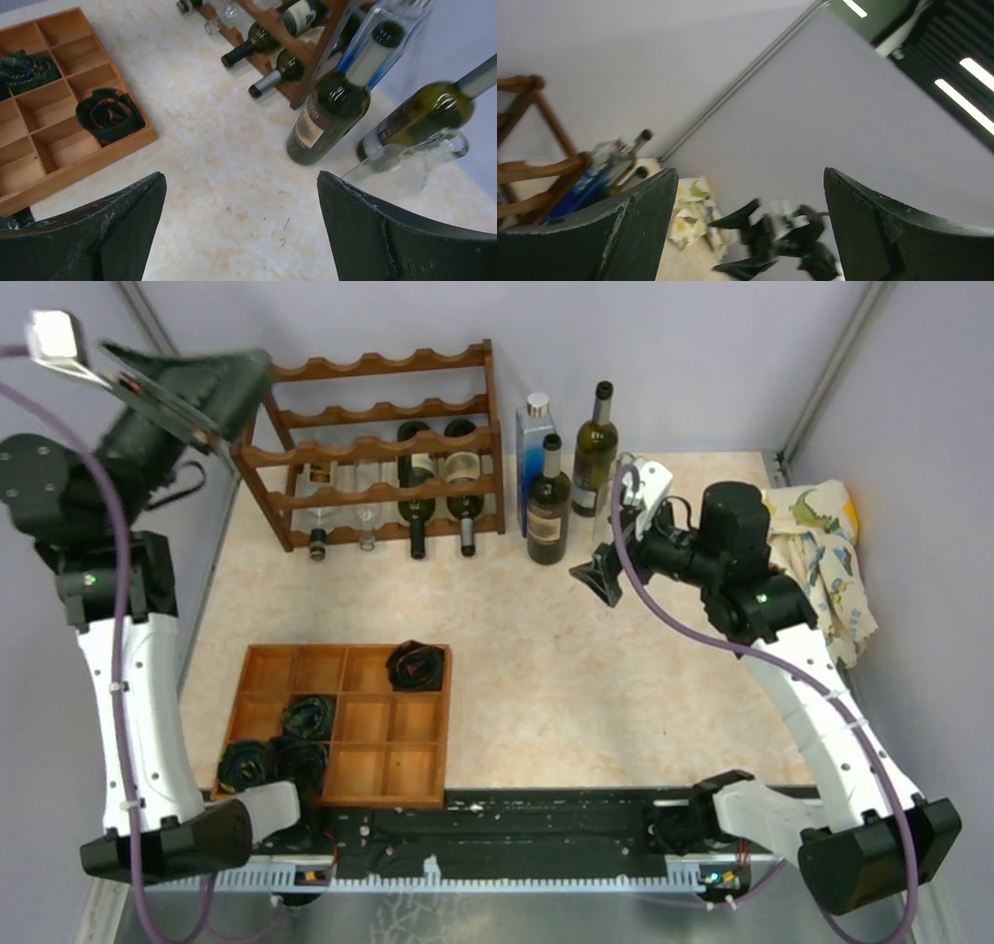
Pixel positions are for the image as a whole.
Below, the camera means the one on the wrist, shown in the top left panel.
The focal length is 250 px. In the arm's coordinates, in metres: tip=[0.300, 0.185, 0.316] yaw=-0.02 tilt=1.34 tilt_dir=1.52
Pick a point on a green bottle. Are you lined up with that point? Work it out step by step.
Green bottle: at (419, 114)
Where the gripper would land, going straight down: (222, 237)
Offset right in the image: about 0.258 m
Offset up in the image: about 0.143 m
Image right, in the arm's axes = (cos(yaw), sin(yaw)) = (cos(-0.02), sin(-0.02)) = (1.000, -0.020)
Image up, in the arm's axes = (-sin(yaw), cos(yaw)) = (0.020, 1.000)
Move = offset right * image right + offset up * image up = 0.258 * (1.000, -0.020) + 0.143 * (0.020, 1.000) = (0.261, 0.138) m
Target = tip + move = (0.300, 0.185) + (0.261, 0.138) = (0.561, 0.323) m
Length of the move = sqrt(0.261^2 + 0.138^2) = 0.295 m
Lined up (within 0.02 m)? 0.295 >= 0.02, so no
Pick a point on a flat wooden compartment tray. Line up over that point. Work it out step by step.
Flat wooden compartment tray: at (65, 123)
Where the gripper would land, going straight down: (222, 237)
Offset right in the image: about -0.279 m
Offset up in the image: about 0.174 m
Image right, in the arm's axes = (cos(yaw), sin(yaw)) = (cos(-0.02), sin(-0.02)) = (1.000, -0.020)
Image up, in the arm's axes = (-sin(yaw), cos(yaw)) = (0.020, 1.000)
Move = offset right * image right + offset up * image up = -0.279 * (1.000, -0.020) + 0.174 * (0.020, 1.000) = (-0.276, 0.180) m
Target = tip + move = (0.300, 0.185) + (-0.276, 0.180) = (0.024, 0.365) m
Length of the move = sqrt((-0.276)^2 + 0.180^2) = 0.330 m
Lined up already (within 0.02 m)? 0.330 >= 0.02, so no
